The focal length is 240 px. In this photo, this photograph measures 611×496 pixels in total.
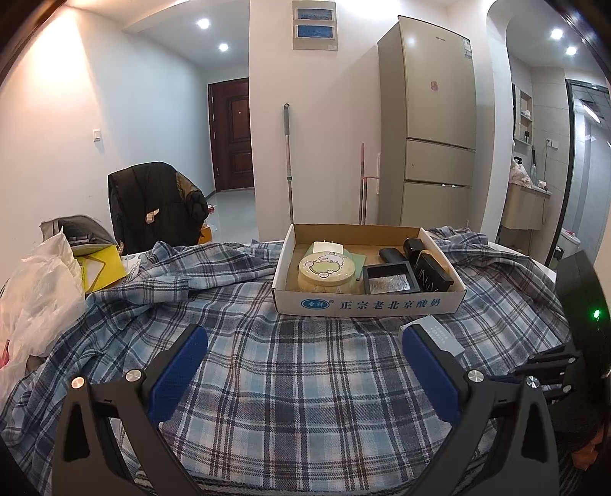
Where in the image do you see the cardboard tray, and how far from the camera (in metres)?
[368, 303], 0.257 metres

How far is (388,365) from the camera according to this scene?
20.7 centimetres

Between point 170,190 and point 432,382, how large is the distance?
1492 mm

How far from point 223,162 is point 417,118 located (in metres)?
3.76

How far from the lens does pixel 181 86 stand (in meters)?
2.35

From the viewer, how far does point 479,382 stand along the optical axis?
5.6cm

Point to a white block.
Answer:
[328, 247]

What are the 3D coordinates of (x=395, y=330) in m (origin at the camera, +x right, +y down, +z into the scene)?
(0.104, 0.085, 0.249)

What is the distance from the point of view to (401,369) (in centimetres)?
20.1

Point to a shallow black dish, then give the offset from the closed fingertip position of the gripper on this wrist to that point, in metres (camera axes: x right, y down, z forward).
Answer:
[389,279], offset (0.121, -0.003, 0.192)

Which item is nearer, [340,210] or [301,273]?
[301,273]

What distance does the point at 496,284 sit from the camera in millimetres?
304

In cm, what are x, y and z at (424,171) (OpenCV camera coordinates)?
(69.2, -50.5, 117.8)

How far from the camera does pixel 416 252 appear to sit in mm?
347

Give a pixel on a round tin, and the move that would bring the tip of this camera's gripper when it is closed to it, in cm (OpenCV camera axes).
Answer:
[326,269], offset (2.5, -2.1, 14.6)

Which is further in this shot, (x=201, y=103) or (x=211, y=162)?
(x=211, y=162)

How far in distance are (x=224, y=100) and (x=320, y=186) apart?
3.30 m

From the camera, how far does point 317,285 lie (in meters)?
0.27

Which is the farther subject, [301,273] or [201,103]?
[201,103]

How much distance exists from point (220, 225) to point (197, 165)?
1490mm

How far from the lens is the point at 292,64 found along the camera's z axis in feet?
4.08
